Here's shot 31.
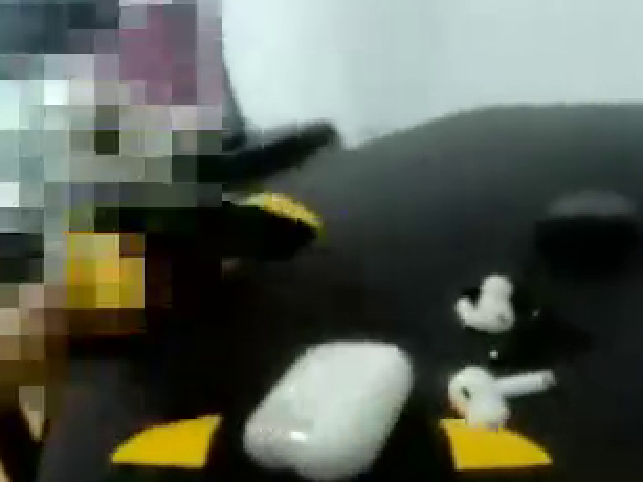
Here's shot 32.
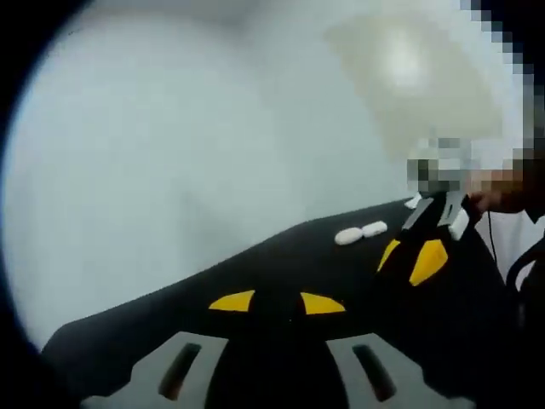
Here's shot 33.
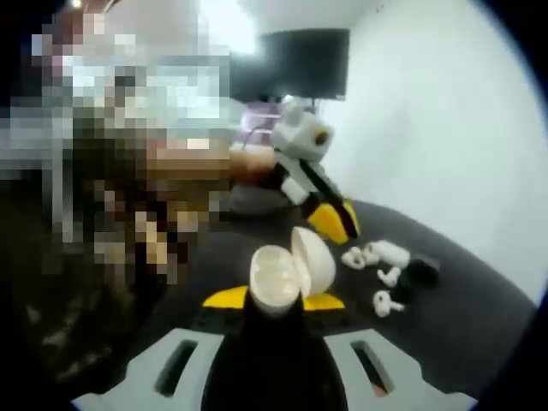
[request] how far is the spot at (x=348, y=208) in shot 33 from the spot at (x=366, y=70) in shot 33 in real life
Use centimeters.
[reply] 115.3
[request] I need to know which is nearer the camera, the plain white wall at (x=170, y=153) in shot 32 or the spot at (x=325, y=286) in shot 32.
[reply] spot at (x=325, y=286) in shot 32
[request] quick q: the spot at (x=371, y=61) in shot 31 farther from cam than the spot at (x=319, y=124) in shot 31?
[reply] no
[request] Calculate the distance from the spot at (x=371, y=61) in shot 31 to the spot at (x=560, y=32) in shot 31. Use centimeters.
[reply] 47.9
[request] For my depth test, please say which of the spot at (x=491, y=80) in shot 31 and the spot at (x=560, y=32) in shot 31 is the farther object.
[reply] spot at (x=491, y=80) in shot 31
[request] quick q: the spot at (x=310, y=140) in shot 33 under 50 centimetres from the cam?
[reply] yes
